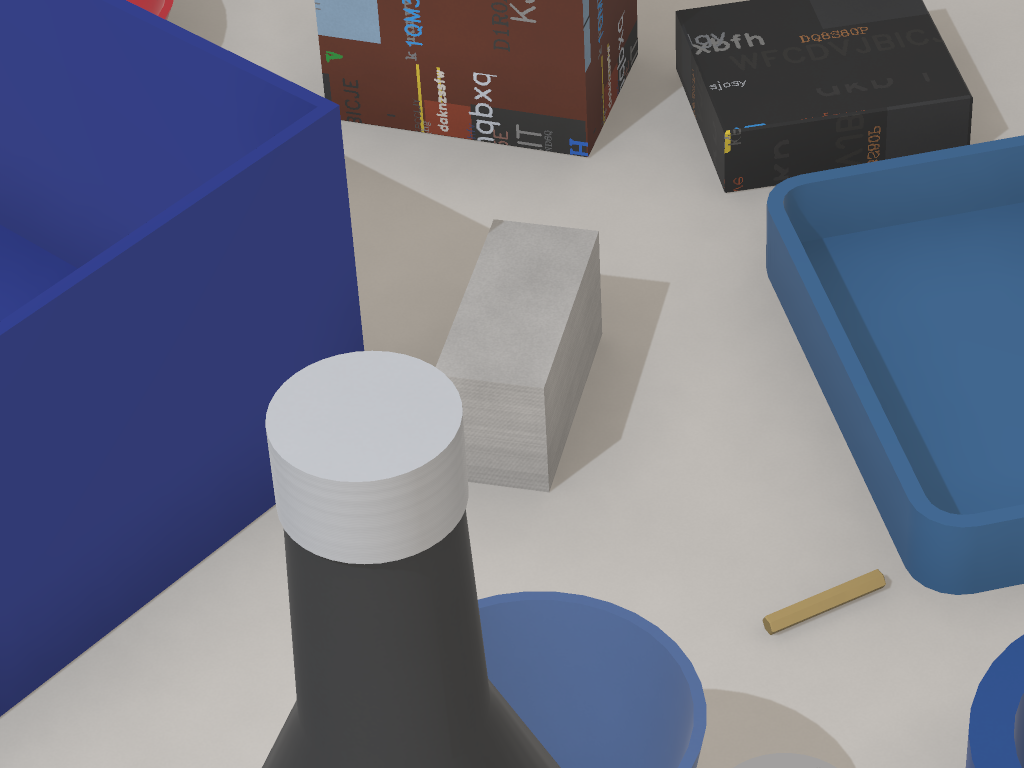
Query: I'd like the distance from the camera to the spot at pixel <331, 348>.
Result: It's about 873 millimetres away.
Query: Depth of the spot at pixel <904, 186> from the viewer?
Result: It's roughly 956 millimetres from the lens.
Query: Less than 2000 millimetres from the camera: is that where the box at <817, 85> is?
Result: Yes.
Query: I need to know which of the block at <524, 349> and the spot at pixel <232, 42> is farther from the camera.
Result: It's the spot at pixel <232, 42>.
Query: Please identify which of the spot at pixel <7, 309> and the spot at pixel <328, 126> is nearest the camera.
Result: Pretty sure it's the spot at pixel <328, 126>.
Query: How far into the scene is the spot at pixel <981, 283>, counting from the camera?
Result: About 941 millimetres.
Query: Give me the direct distance from the spot at pixel <232, 42> to the box at <817, 85>.
Result: Estimated: 216 millimetres.
Query: Please tell me the depth of the spot at pixel <23, 219> as seen from the camera.
Result: Depth: 975 millimetres.
